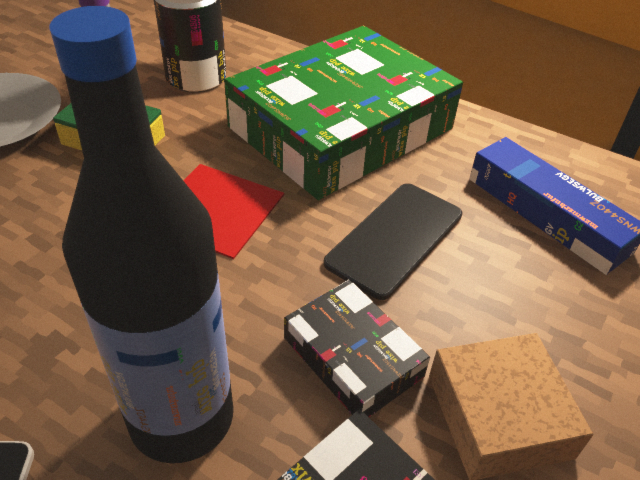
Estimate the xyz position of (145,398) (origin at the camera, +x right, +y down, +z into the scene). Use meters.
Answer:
(-0.103, 0.094, 0.375)

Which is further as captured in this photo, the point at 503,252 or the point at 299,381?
the point at 503,252

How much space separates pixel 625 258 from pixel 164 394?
1.424ft

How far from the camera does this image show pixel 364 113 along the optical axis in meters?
0.63

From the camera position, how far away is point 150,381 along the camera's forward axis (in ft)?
1.18

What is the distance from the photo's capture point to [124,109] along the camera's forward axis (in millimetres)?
263

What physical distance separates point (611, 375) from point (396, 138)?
0.30 meters

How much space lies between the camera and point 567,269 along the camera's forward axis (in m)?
0.58

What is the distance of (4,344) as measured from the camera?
49.7 cm

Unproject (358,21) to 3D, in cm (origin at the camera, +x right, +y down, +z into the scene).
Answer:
(17.5, -99.2, 287.3)

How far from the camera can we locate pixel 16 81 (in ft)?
2.40

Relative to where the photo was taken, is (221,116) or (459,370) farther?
(221,116)

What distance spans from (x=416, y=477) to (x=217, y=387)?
14.1 centimetres

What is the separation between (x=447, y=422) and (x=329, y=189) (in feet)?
0.86

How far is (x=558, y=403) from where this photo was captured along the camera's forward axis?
1.432ft

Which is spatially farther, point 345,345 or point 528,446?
point 345,345

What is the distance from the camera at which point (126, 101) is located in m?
0.26
